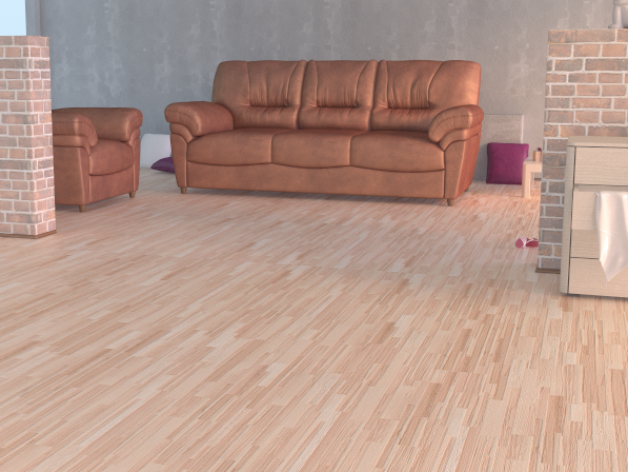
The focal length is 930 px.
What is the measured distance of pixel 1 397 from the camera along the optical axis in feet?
8.27

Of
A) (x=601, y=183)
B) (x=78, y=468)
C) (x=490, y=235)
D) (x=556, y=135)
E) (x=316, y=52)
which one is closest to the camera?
(x=78, y=468)

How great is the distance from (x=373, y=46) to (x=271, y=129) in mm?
1534

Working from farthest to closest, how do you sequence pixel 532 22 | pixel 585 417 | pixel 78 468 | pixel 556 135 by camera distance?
pixel 532 22 > pixel 556 135 > pixel 585 417 > pixel 78 468

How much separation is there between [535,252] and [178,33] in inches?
187

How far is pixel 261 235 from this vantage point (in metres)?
5.05

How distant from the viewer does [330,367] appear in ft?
9.27

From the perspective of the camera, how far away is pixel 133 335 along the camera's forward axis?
3.13 meters

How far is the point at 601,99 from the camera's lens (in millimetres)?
4002

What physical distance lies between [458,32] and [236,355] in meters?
5.37

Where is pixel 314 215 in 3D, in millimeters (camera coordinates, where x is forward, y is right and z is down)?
(5765, -1, -127)

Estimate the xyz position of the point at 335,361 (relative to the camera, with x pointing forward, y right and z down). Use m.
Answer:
(2.88, 0.06, 0.39)

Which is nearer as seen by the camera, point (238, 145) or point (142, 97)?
point (238, 145)

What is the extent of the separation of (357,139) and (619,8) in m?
2.54

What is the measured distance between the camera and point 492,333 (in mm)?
3213

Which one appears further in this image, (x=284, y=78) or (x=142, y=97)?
(x=142, y=97)

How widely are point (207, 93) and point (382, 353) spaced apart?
5769 mm

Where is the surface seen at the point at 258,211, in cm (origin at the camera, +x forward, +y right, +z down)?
(592, -36, -16)

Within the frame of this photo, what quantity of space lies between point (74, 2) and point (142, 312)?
5.93 metres

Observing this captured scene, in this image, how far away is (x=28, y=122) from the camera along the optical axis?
4.78m

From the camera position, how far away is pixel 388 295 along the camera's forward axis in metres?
3.73

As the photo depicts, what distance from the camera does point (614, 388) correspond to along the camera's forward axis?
2.68 metres

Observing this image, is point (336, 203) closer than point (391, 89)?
Yes
